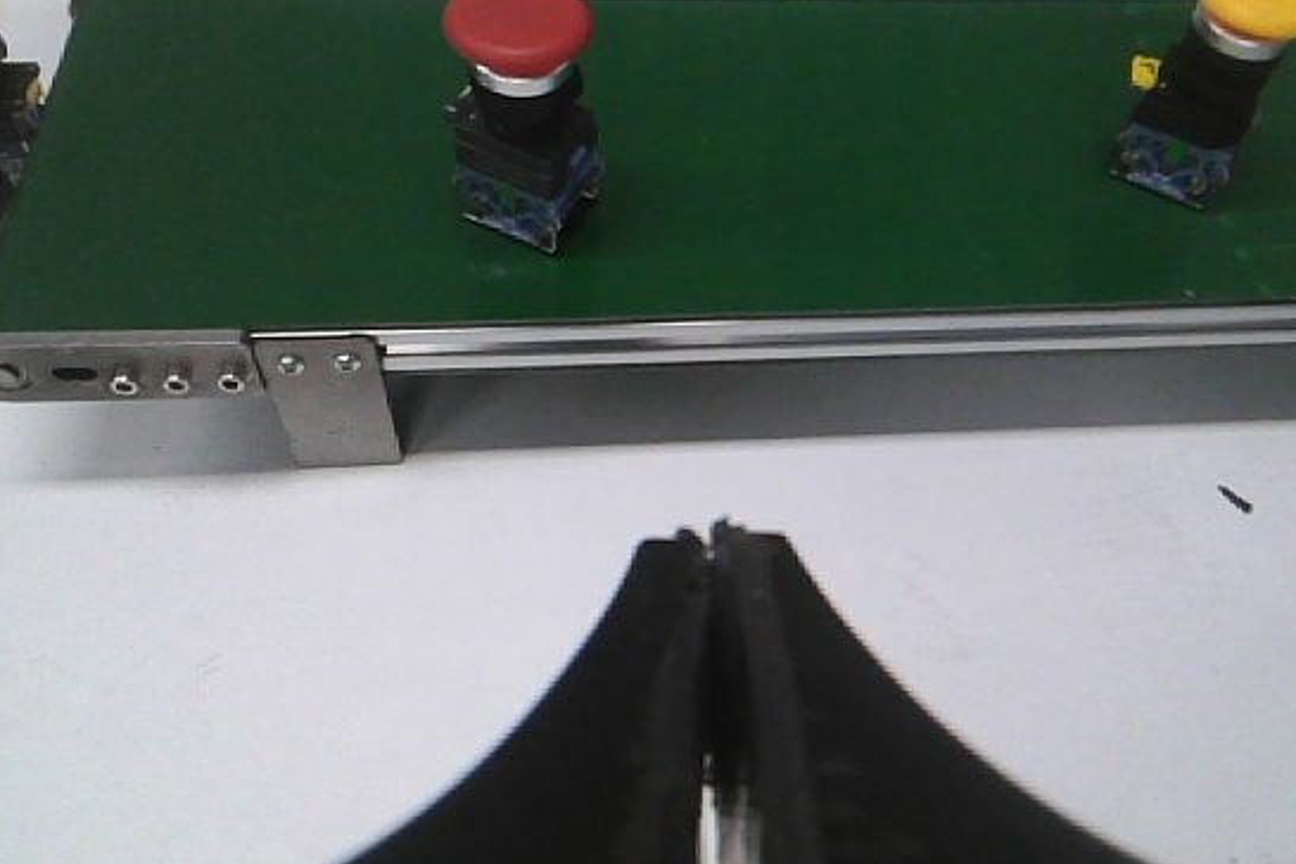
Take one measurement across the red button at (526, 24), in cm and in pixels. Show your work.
Actual size ≈ 4.0 cm
Edge pixels: (445, 24), (592, 24)
Size in pixels = 592 − 445 = 147 px
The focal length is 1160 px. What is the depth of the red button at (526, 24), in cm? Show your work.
Distance = focal length × actual size / size in pixels = 1160 × 4.0 / 147 = 31.6 cm
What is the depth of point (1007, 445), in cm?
41.8
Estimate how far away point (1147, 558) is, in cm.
39.5
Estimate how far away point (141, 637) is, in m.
0.350
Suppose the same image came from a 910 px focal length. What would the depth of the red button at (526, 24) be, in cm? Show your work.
Distance = focal length × actual size / size in pixels = 910 × 4.0 / 147 = 24.8 cm
